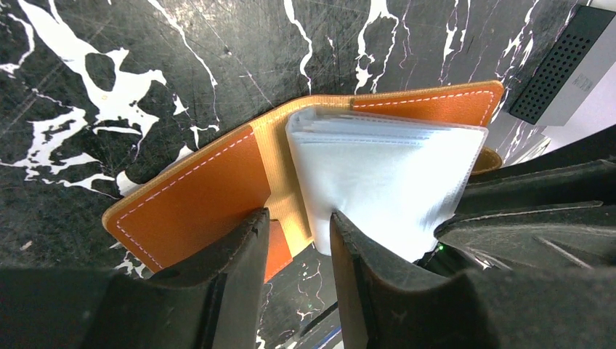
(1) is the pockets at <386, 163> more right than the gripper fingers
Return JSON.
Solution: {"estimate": true}
